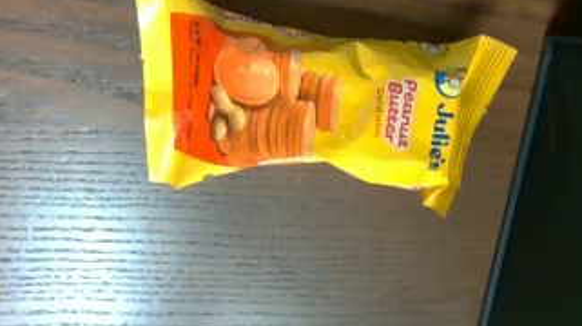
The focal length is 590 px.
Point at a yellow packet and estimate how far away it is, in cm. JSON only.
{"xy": [269, 95], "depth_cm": 18.5}
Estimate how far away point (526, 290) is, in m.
0.233
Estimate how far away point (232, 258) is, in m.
0.230
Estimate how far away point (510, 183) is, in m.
0.248
